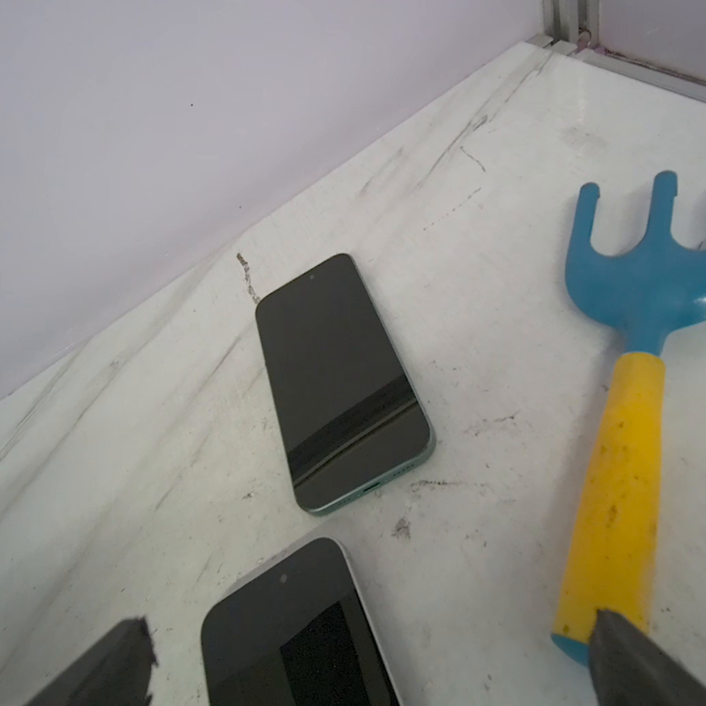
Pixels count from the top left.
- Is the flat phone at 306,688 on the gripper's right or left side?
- Left.
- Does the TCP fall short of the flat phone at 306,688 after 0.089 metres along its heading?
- No.
